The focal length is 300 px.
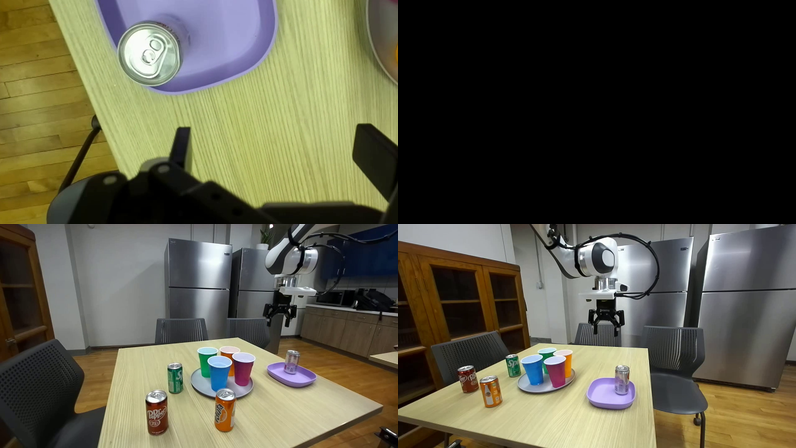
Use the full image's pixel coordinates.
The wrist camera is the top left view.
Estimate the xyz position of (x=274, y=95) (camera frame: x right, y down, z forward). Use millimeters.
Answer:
(96, -21, 383)

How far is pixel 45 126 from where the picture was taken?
1252 mm

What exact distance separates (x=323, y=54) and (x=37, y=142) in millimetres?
1232

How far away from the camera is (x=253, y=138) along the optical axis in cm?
40.3

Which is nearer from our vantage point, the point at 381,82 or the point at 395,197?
the point at 395,197

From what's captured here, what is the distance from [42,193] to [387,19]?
1436mm

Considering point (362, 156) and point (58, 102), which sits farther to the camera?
point (58, 102)

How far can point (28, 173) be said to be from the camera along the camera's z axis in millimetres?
1330

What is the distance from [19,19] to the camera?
110.9cm

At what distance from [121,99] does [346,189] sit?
337 millimetres

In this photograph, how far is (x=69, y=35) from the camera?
373 mm

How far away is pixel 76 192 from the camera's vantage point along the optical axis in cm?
79.8

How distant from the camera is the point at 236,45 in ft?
1.186

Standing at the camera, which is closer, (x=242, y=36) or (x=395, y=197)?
(x=395, y=197)

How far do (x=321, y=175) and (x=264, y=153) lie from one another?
89 mm

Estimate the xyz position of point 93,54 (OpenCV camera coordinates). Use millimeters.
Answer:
(-128, -71, 379)

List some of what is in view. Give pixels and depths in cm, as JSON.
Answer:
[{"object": "silver can", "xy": [151, 53], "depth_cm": 26.4}, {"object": "purple tray", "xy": [213, 7], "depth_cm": 34.9}]

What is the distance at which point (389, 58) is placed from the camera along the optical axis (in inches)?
13.91
